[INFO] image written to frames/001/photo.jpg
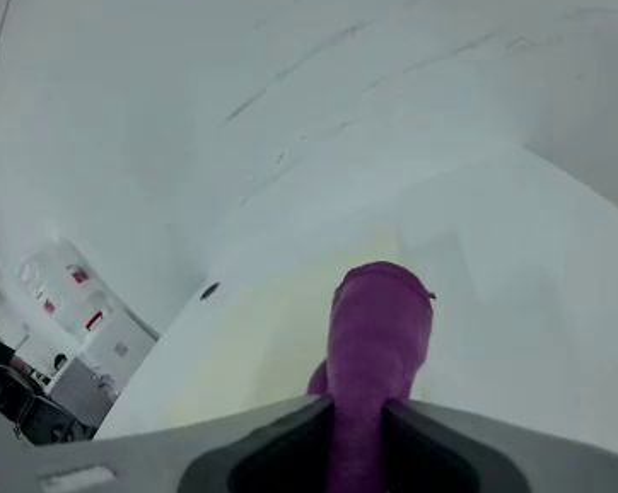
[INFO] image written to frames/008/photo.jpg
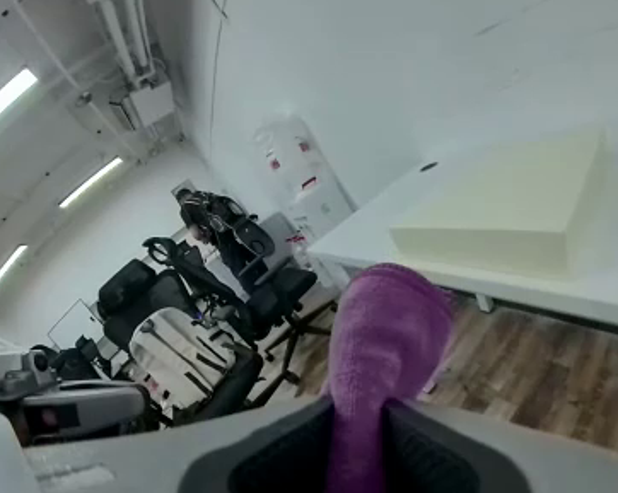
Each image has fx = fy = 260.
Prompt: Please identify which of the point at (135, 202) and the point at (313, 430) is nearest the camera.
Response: The point at (313, 430).

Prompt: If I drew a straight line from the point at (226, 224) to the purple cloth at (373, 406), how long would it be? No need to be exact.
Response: 233 centimeters.

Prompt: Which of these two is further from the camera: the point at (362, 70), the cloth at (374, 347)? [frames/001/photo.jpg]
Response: The point at (362, 70).

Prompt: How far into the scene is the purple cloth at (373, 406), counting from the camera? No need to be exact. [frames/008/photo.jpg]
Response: 9 centimeters.

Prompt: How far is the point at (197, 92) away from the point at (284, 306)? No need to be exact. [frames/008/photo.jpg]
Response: 301 centimeters.

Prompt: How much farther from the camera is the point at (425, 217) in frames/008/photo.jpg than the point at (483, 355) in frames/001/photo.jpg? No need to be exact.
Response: 18 centimeters.

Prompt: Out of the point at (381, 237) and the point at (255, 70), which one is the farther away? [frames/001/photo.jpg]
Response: The point at (255, 70).

